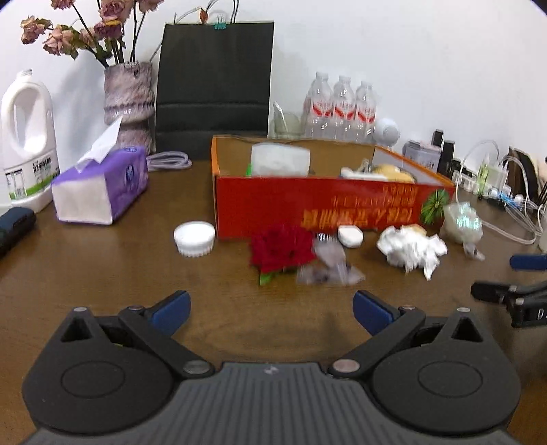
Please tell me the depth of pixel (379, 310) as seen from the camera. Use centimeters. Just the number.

10.6

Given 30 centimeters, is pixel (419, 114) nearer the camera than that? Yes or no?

no

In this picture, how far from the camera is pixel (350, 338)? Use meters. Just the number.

0.168

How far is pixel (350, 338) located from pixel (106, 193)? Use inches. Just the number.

11.5

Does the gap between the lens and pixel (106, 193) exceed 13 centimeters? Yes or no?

yes

